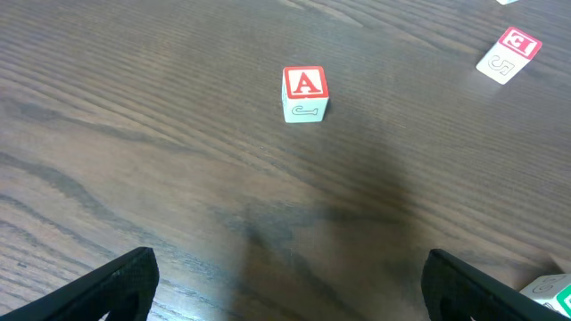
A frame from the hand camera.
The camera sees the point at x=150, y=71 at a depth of 24 centimeters.
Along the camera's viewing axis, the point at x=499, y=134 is 24 centimeters out.
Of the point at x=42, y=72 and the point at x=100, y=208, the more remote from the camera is the point at x=42, y=72.
